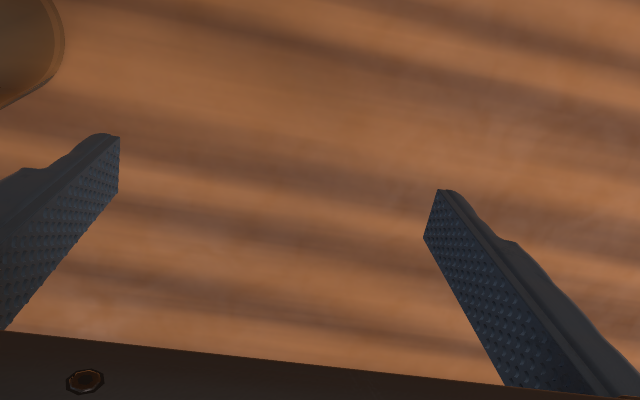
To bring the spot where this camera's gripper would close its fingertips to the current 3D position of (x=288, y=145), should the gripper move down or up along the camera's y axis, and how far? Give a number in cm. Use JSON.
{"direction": "up", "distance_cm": 2.5}

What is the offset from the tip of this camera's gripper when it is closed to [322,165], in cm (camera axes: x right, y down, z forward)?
(1.8, -1.5, 7.0)

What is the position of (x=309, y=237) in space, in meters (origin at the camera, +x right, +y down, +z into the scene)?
(-0.006, 0.022, 0.295)

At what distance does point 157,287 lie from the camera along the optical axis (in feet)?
0.988

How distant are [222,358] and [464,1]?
0.753 feet

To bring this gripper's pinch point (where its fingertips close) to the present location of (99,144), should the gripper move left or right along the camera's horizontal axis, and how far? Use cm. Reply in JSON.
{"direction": "left", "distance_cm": 6.3}

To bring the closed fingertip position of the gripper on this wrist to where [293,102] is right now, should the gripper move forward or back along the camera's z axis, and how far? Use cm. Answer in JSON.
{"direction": "forward", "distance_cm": 5.6}

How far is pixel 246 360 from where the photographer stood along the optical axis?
77 mm

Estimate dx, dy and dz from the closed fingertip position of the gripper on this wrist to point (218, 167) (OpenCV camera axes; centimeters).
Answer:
(-3.9, -1.4, 6.7)

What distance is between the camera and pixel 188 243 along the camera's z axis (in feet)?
0.955

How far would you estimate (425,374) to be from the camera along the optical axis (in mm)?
342

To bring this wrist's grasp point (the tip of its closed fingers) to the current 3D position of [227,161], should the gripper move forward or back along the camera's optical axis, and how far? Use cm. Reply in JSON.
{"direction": "forward", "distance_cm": 6.6}

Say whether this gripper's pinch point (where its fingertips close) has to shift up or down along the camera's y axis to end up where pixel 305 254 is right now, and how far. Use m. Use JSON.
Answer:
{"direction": "down", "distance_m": 0.037}

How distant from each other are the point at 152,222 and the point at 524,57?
221 millimetres

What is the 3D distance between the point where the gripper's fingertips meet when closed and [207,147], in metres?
0.080

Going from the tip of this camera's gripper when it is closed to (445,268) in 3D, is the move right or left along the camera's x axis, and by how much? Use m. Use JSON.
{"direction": "right", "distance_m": 0.063}

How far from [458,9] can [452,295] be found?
0.170 metres

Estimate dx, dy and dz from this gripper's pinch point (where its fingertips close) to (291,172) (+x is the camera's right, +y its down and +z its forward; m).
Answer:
(0.000, -0.011, 0.071)

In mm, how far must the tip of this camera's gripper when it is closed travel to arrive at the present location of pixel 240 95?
77

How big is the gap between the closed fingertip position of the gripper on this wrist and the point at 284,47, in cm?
8.5
